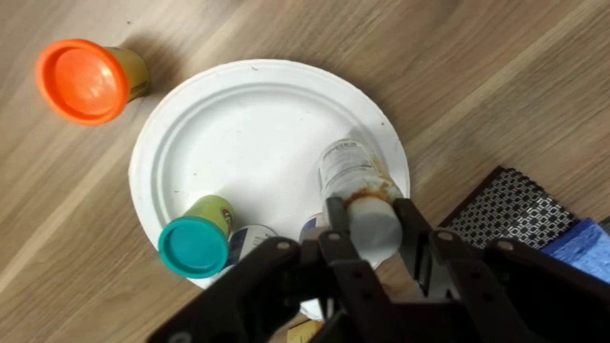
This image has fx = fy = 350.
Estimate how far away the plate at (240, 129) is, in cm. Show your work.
Actual span ≈ 20.2 cm
Edges: (131, 158), (399, 142)
Span in the image = √((399 − 131)² + (158 − 142)²) = 268 px
Distance from the camera = focal length × actual span / span in the image = 350 × 20.2 / 268 = 26.4 cm
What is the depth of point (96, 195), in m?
0.30
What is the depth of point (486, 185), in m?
0.28
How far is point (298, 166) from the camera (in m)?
0.28
